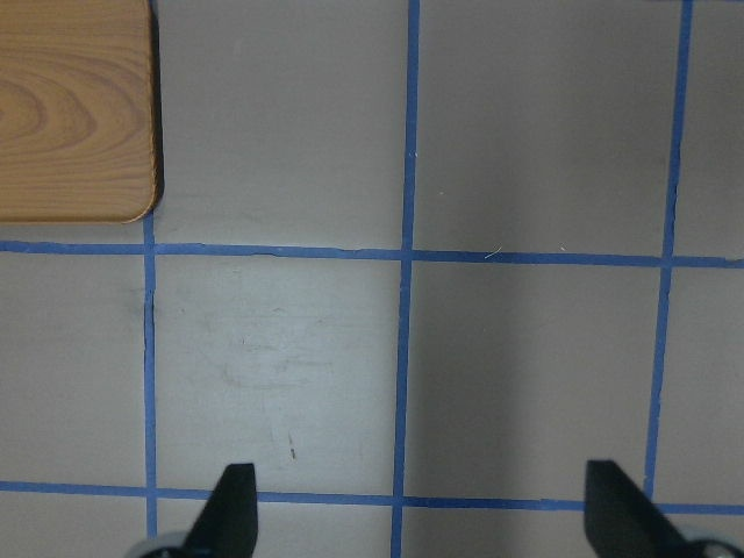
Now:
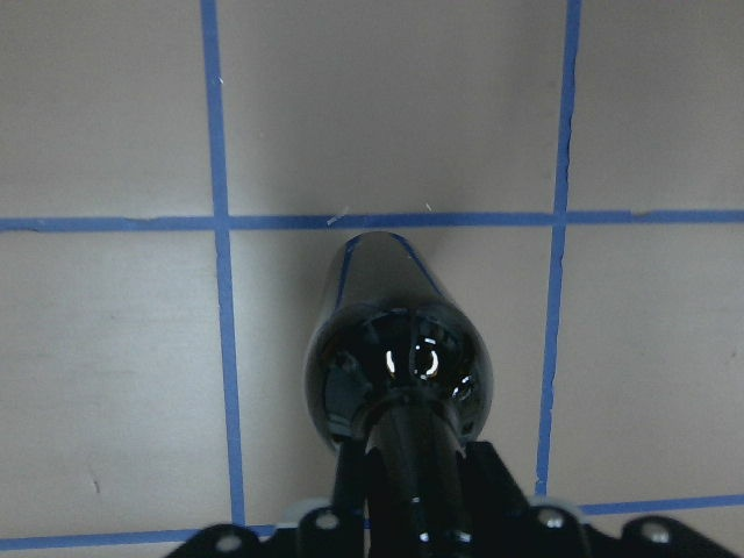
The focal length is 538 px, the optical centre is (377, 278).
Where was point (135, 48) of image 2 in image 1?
[357, 130]
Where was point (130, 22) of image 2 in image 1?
[356, 113]
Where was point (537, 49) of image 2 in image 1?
[650, 134]
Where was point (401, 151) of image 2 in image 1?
[543, 206]
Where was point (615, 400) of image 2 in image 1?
[712, 414]
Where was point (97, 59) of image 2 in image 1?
[330, 137]
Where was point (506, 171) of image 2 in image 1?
[624, 224]
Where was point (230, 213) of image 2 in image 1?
[414, 248]
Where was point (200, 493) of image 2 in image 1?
[371, 466]
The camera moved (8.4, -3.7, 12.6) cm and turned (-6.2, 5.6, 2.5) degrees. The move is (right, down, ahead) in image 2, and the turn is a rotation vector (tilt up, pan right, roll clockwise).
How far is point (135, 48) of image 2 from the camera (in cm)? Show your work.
Match in image 1: (357, 130)
Lens distortion: small
With the camera's turn undone = (357, 130) rotated by (6.2, -5.6, -2.5) degrees = (294, 66)
Shift in x = 294 − 135 = 159 px
Pixels from centre = 294 − 377 = -83 px
Depth = (focal length × move right − pixels from centre × move ahead) ÷ shift = (538 × 8.4 − (-83) × 12.6) ÷ 159 = (4519.2 − (-1045.8)) ÷ 159 = 5565 ÷ 159 = 35.0 cm
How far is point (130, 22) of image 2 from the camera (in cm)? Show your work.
Match in image 1: (356, 113)
Lens distortion: small
With the camera's turn undone = (356, 113) rotated by (6.2, -5.6, -2.5) degrees = (292, 47)
Shift in x = 292 − 130 = 162 px
Pixels from centre = 292 − 377 = -85 px
Depth = (focal length × move right − pixels from centre × move ahead) ÷ shift = (538 × 8.4 − (-85) × 12.6) ÷ 162 = (4519.2 − (-1071)) ÷ 162 = 5590.2 ÷ 162 = 34.5 cm
